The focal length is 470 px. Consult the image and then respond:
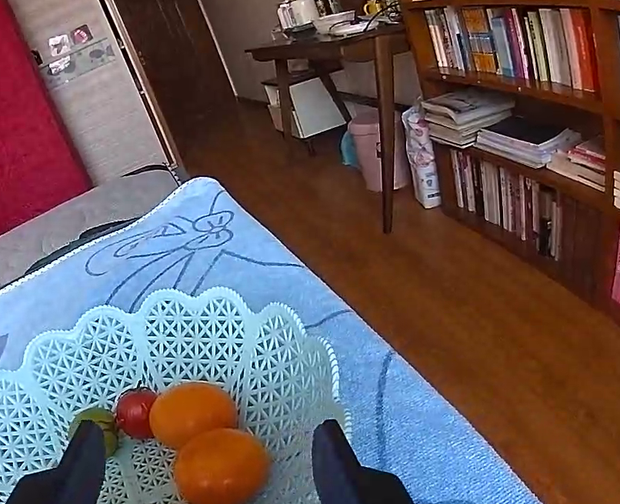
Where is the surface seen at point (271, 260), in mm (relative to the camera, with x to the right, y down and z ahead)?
(-30, 7, 368)

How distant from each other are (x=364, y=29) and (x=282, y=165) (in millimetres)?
1384

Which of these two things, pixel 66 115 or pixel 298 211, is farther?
pixel 66 115

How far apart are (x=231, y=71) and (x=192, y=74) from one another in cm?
46.9

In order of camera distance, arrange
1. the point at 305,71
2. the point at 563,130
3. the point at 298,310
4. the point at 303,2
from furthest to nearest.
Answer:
1. the point at 305,71
2. the point at 303,2
3. the point at 563,130
4. the point at 298,310

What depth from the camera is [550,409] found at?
97.6 cm

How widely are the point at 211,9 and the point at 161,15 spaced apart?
0.616m

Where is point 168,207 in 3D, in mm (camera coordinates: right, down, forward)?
(-160, -53, 527)

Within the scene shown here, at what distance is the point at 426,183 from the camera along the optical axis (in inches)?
73.21

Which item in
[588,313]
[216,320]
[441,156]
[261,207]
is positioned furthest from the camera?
[261,207]

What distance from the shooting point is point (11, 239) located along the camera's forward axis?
1.854 metres

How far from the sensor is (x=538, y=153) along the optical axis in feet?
4.183

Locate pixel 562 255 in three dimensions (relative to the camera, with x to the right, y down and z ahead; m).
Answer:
(0.806, -0.013, 1.347)

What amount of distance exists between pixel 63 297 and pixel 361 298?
3.903 ft

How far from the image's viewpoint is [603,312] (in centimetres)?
118.8

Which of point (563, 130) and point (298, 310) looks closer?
point (298, 310)

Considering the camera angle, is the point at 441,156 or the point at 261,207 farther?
the point at 261,207

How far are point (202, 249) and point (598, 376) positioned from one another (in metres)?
1.076

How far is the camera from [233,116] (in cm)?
449.4

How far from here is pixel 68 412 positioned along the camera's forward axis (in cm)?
23.7

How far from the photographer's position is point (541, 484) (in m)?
0.821

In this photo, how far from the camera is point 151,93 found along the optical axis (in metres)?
3.149

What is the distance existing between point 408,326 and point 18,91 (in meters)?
2.601
